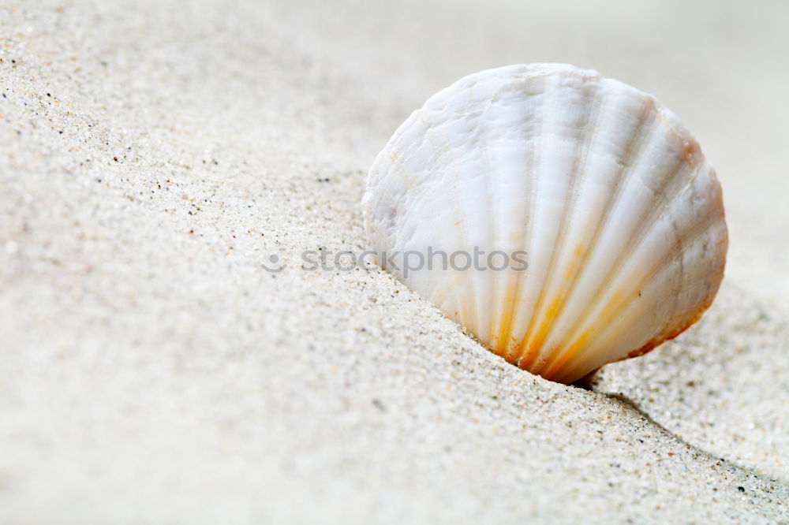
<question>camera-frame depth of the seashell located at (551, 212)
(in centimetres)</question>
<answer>About 11.1 cm.</answer>
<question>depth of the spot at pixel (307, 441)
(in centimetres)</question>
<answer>About 8.7 cm.</answer>
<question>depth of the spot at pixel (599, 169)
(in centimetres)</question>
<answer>About 11.2 cm.</answer>
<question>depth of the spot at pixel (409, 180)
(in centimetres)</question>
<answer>About 11.7 cm.</answer>
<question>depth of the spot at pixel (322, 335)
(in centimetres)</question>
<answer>About 9.8 cm.</answer>
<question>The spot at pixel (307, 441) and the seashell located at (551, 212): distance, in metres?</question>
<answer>About 0.042 m.</answer>
